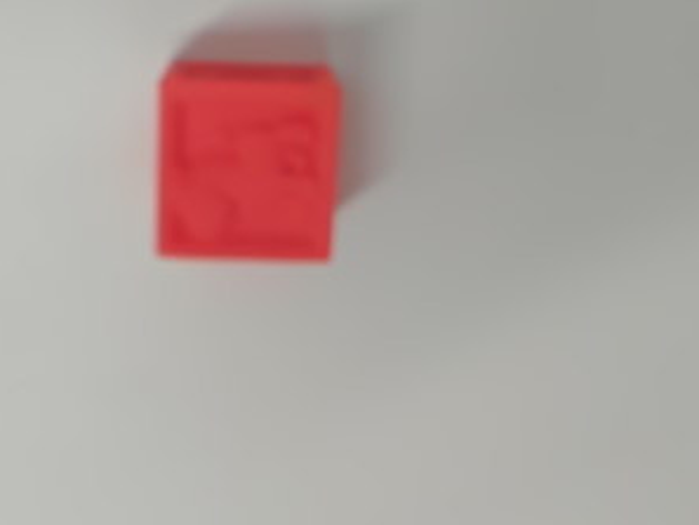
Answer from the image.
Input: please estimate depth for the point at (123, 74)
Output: Maybe 397 mm.
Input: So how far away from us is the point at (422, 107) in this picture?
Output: 407 mm from the camera.
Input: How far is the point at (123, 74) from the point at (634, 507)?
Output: I'd say 243 mm.
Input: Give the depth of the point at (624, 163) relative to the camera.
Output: 417 mm from the camera.
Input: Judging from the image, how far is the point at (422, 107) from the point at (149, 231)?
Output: They're about 102 mm apart.
